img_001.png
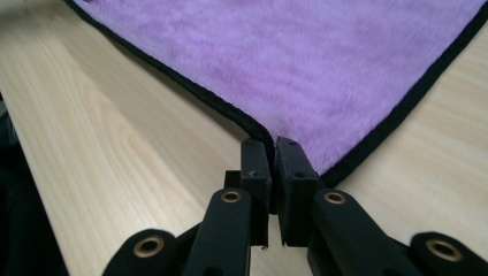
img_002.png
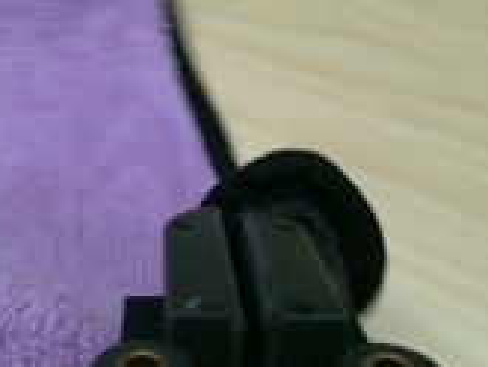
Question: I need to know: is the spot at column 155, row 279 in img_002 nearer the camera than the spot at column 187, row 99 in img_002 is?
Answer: yes

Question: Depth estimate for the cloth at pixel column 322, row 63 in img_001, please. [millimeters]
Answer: 185 millimeters

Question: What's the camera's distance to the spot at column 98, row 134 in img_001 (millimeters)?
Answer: 190 millimeters

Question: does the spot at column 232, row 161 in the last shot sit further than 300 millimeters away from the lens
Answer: no

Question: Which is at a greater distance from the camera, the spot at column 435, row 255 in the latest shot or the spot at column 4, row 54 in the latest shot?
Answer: the spot at column 4, row 54 in the latest shot

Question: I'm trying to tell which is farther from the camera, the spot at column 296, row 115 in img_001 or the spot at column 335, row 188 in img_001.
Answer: the spot at column 296, row 115 in img_001

